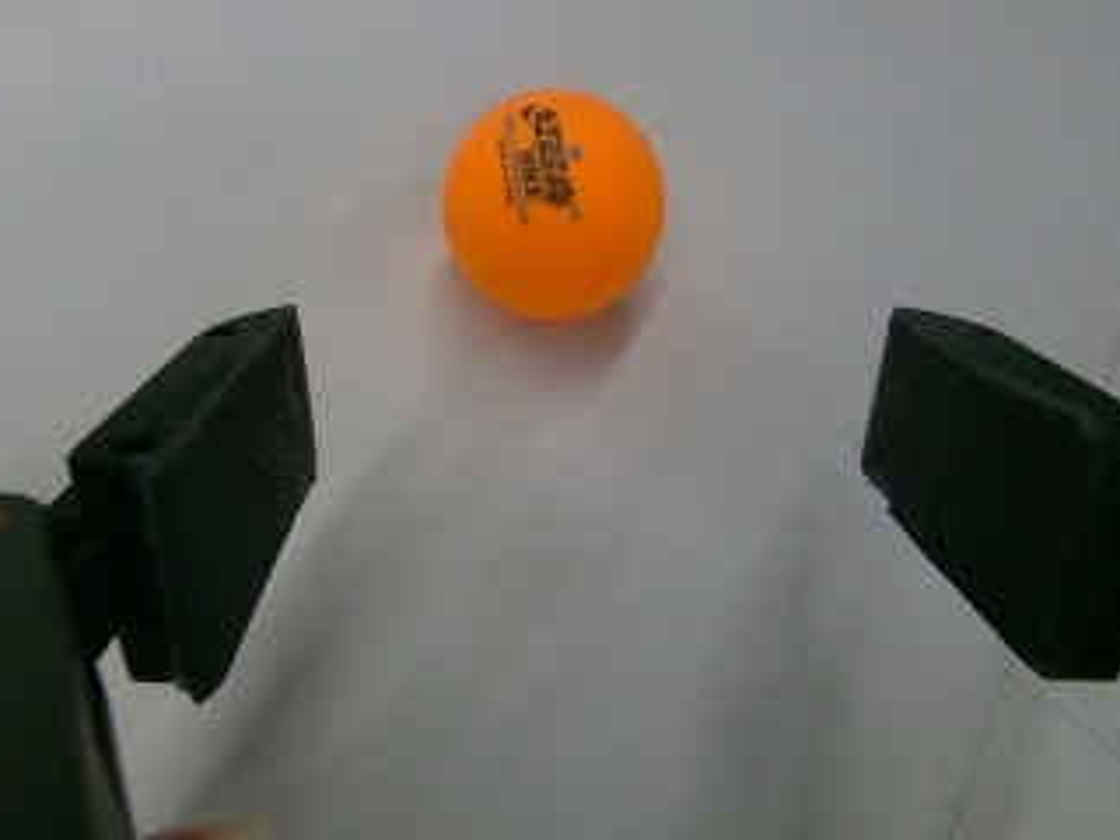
the orange ball near (554,187) span across ... 1.4 in
the orange ball near (554,187) distance to camera ... 4.7 in
